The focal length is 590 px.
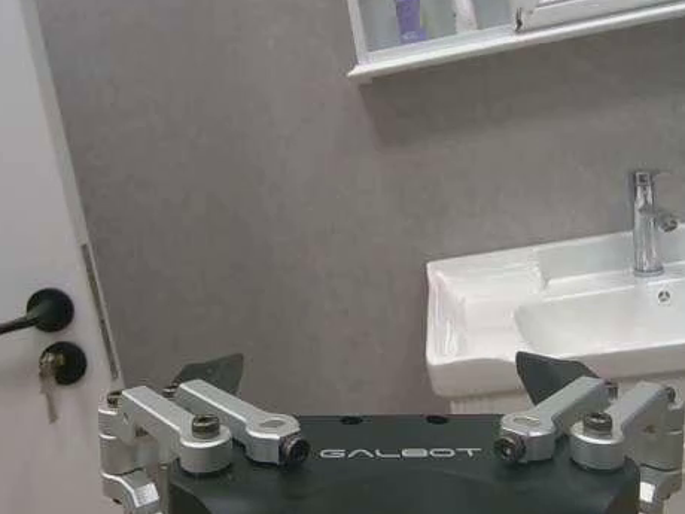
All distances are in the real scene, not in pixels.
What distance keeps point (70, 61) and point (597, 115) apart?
3.405 ft

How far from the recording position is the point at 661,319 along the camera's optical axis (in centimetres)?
97.6

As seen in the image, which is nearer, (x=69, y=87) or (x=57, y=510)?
(x=57, y=510)

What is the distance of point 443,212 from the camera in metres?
1.127

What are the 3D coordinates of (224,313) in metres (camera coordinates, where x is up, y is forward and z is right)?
(-0.117, 1.238, -0.247)

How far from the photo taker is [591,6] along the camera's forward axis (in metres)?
0.914

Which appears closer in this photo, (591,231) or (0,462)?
(0,462)

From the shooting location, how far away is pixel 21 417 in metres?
0.700

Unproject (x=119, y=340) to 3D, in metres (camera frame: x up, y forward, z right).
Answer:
(-0.180, 1.287, -0.483)

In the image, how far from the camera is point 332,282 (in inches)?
46.80

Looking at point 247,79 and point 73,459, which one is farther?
point 247,79

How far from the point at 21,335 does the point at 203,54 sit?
67.2 centimetres

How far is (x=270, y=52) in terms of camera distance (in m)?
1.113

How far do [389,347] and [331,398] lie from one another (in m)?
0.169

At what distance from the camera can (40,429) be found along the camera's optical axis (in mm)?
702

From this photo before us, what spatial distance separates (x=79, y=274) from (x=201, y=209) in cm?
54.1

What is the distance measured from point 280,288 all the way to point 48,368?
1.908 feet

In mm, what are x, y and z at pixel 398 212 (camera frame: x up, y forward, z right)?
(88, 1140, 109)

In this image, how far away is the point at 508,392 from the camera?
2.325 ft

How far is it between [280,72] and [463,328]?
1.946ft

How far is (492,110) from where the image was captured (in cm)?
107.5
